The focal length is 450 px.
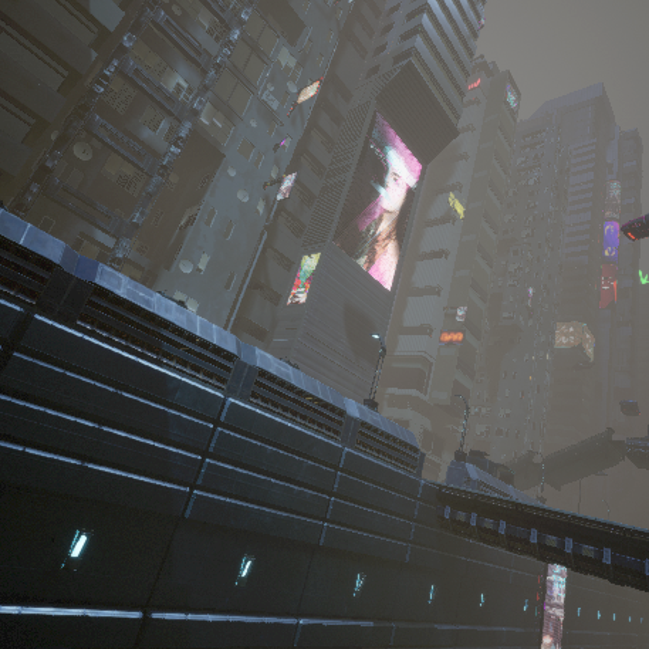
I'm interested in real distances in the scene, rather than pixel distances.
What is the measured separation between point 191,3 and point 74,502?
99.2 ft

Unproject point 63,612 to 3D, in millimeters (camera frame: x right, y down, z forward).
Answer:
(-6152, 6756, 11016)

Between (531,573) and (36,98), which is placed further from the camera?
(531,573)

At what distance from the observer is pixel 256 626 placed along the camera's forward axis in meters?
14.9

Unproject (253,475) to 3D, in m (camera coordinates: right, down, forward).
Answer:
(-2.31, 4.87, 15.04)

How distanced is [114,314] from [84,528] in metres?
5.47

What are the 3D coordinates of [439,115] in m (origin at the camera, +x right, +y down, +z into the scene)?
(10.86, -19.79, 42.07)

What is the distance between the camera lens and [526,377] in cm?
7007

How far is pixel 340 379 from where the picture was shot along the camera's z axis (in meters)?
34.7

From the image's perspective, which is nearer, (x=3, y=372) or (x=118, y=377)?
(x=3, y=372)

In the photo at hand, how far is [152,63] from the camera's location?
86.1 feet

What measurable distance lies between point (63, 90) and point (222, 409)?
1875cm

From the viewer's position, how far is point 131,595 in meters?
12.3

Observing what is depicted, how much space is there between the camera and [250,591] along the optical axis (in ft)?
49.5

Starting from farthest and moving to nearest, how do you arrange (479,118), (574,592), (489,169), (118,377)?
(479,118)
(489,169)
(574,592)
(118,377)

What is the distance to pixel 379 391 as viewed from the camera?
61026 millimetres

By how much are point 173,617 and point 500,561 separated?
21.6 m

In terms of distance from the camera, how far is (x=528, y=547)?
19.7 meters

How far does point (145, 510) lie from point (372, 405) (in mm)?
13739

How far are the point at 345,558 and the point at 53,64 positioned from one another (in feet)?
81.2

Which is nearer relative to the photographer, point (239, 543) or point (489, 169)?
point (239, 543)

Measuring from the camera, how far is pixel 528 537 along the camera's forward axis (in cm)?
1968

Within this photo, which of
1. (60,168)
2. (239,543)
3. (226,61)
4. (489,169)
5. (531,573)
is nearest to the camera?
(239,543)
